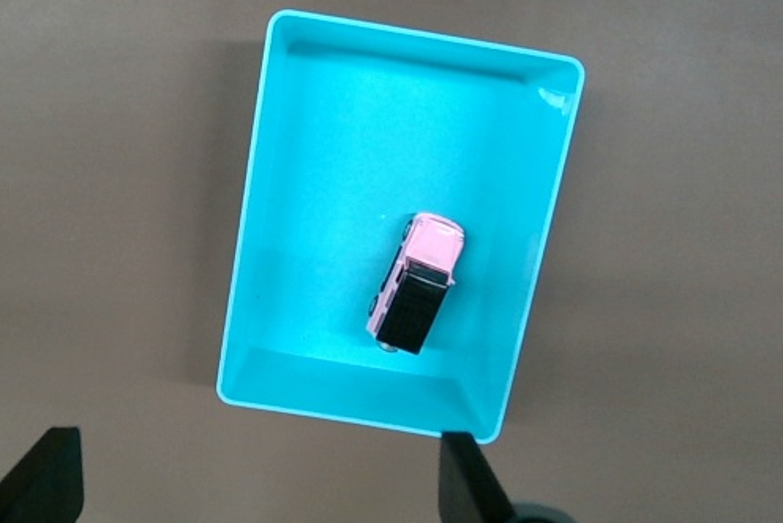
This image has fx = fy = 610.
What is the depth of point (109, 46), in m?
0.559
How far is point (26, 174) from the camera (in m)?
0.583
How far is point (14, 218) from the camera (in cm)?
59.1
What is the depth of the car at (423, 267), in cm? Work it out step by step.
Actual size ≈ 12.9 cm
Edge pixels: (386, 350), (446, 219)
Size in pixels = √((446 − 386)² + (350 − 219)²) = 144 px
Distance from the camera = focal length × actual size / size in pixels = 610 × 12.9 / 144 = 54.6 cm
